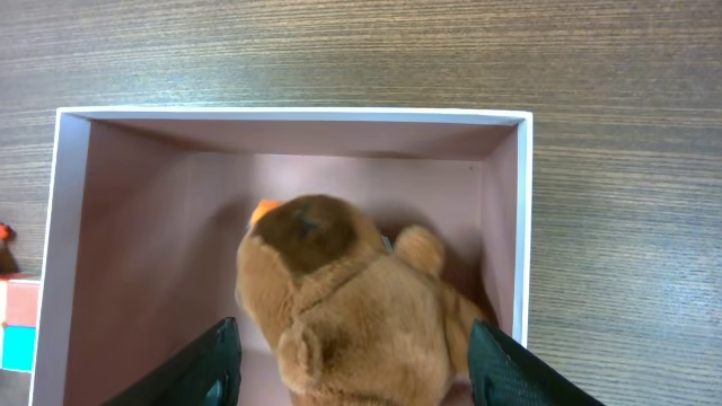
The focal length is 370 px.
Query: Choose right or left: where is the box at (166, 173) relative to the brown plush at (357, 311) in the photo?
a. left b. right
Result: a
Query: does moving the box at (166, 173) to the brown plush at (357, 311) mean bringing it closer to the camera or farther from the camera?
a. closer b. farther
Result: a
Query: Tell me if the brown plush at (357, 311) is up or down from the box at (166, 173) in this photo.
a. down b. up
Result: a
